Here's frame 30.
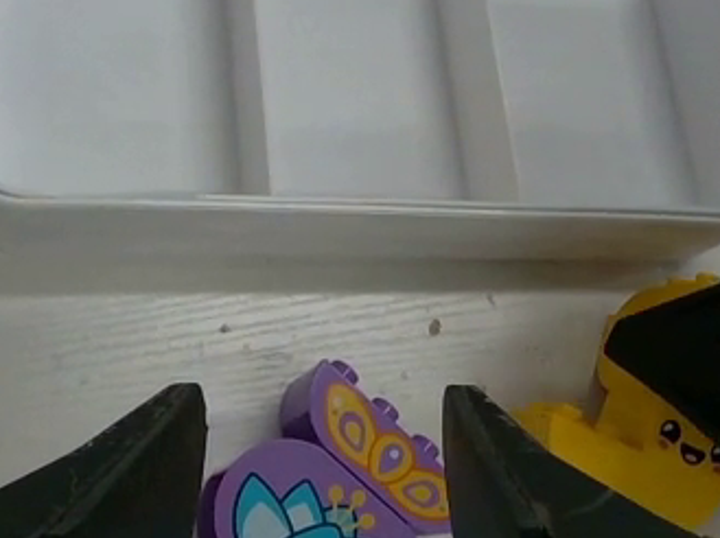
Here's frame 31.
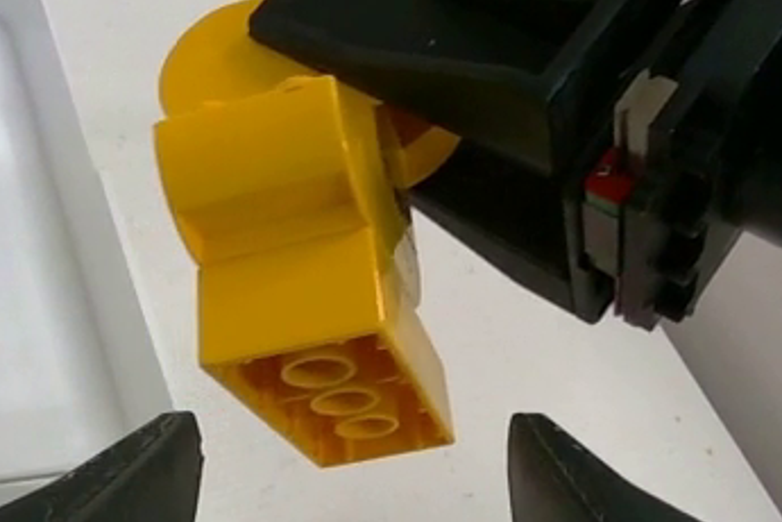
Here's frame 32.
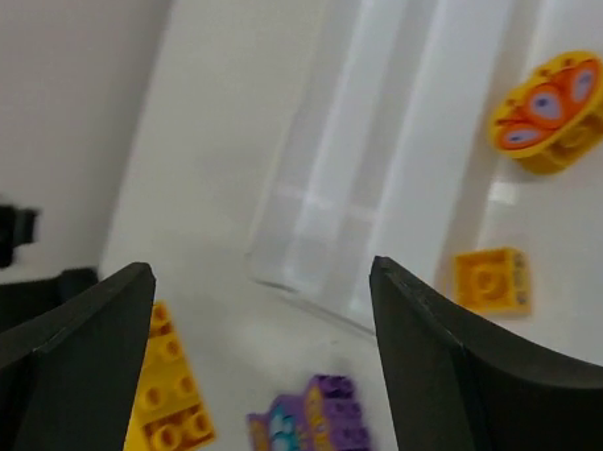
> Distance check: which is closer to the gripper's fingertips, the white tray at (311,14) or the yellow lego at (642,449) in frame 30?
the yellow lego
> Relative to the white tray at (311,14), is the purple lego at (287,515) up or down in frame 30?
down
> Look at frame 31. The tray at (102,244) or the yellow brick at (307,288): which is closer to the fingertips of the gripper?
the yellow brick
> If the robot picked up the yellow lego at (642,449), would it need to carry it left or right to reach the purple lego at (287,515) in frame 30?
left
